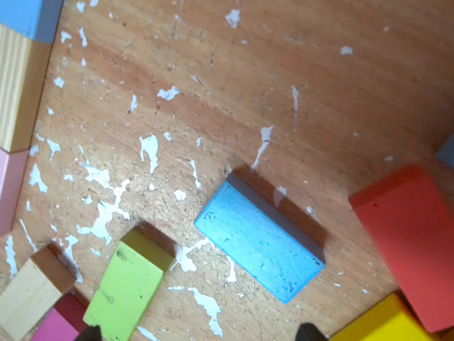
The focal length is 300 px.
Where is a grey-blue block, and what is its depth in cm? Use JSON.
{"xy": [240, 222], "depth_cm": 14.2}
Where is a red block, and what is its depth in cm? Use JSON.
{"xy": [411, 224], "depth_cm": 12.1}
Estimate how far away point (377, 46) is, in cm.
12.5
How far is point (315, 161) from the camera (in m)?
0.141
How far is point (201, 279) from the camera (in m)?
0.172
